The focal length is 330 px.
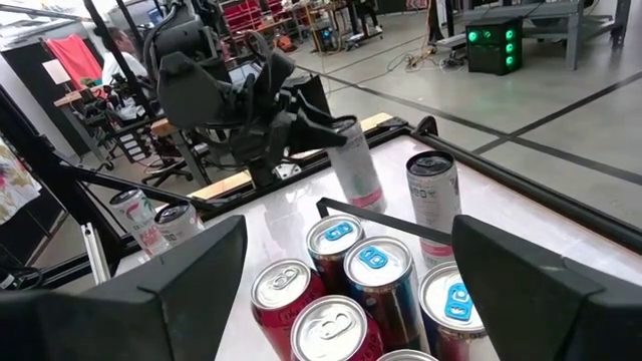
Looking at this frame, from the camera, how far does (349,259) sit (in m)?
0.257

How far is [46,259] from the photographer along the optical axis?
2821 millimetres

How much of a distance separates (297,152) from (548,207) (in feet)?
1.217

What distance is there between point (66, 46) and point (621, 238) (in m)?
4.715

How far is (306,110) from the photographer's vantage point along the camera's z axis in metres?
0.475

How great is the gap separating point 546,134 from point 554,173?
1.530 feet

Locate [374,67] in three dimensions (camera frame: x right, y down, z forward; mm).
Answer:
(720, -1459, 4303)

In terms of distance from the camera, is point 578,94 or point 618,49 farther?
point 618,49

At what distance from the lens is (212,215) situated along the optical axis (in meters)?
0.743

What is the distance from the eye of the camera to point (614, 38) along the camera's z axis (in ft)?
9.886

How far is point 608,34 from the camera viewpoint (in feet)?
10.508

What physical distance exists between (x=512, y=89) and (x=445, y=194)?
9.786ft

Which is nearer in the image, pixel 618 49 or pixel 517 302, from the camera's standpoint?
pixel 517 302

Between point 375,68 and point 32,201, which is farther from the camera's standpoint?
point 375,68

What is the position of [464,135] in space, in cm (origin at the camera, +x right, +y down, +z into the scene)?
(105.7, -31.4, 238.6)

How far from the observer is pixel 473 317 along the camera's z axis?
0.619 feet

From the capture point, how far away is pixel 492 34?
307.5 cm

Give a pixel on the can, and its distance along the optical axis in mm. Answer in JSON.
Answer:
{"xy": [356, 161], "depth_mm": 445}
